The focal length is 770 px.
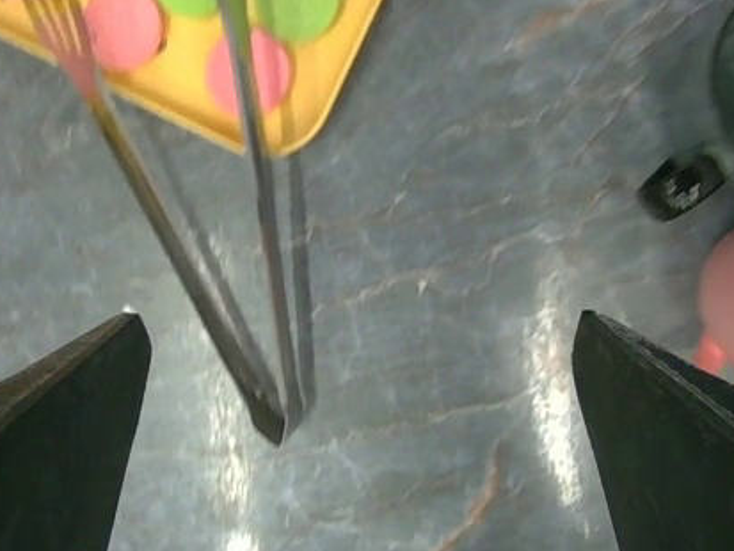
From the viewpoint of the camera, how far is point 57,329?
41.8cm

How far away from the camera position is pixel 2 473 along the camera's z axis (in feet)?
0.302

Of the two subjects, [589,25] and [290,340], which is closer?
[589,25]

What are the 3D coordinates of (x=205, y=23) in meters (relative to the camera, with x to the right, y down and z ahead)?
(-0.083, -0.130, 0.388)

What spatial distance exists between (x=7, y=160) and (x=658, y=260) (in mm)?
344

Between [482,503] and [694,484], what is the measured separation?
31.0cm

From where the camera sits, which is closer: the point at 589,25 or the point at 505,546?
the point at 589,25

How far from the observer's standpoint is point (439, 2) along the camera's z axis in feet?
1.229

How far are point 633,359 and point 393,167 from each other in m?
0.277

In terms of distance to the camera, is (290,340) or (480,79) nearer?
(480,79)

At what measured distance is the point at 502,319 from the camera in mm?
384

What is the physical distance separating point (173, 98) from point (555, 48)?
0.639 feet

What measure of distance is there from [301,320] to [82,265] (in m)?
0.123

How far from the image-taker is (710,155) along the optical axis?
28.9 cm

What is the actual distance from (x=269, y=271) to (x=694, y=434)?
31.7 cm

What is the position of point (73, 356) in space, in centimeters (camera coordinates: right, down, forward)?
(-4.6, 1.3, 12.0)

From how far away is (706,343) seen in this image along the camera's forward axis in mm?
360

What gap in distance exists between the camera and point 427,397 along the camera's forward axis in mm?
393

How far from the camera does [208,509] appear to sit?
0.414 m

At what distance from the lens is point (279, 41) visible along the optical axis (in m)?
0.380

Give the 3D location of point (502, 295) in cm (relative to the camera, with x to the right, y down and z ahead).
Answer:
(6.7, 1.0, 38.3)
